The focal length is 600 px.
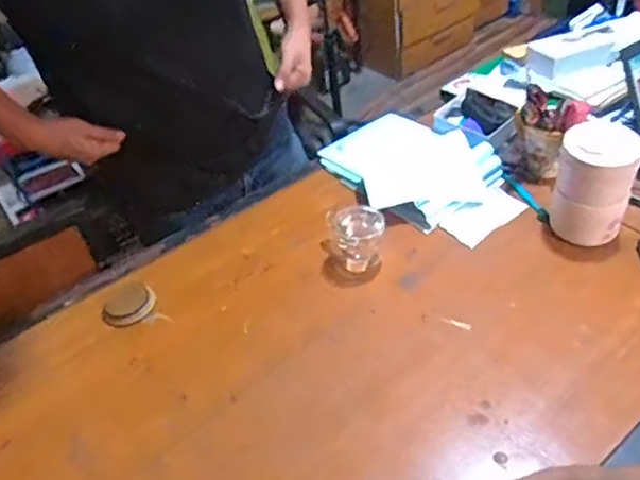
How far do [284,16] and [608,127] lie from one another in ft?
2.026

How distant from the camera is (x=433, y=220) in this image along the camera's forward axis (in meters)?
1.043

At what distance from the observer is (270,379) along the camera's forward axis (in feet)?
2.696

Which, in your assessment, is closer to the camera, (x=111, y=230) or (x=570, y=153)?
(x=570, y=153)

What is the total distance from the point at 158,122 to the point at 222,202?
19.0 centimetres

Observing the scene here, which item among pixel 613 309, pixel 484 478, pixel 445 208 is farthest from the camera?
pixel 445 208

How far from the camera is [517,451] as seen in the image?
74.0 cm

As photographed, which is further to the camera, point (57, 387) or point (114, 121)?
point (114, 121)

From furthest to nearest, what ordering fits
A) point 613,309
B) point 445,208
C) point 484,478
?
point 445,208, point 613,309, point 484,478

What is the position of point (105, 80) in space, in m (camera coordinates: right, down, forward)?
(-0.364, -0.272, 1.047)

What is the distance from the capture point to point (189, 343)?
3.017 feet

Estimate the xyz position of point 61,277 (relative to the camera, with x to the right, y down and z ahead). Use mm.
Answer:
(-472, 69, 1128)

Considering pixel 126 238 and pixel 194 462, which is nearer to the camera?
pixel 194 462

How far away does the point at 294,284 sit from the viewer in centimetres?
99.2

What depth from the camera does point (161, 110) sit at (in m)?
1.084

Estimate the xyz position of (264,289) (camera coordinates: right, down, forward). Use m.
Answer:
(-0.090, 0.081, 0.990)

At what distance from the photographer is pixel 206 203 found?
3.857ft

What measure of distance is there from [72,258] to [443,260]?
674 mm

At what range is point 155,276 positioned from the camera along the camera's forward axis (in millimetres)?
1038

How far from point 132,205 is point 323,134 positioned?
645mm

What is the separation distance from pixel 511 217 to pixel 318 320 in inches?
15.60

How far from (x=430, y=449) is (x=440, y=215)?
435 mm

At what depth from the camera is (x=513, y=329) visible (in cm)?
87.7
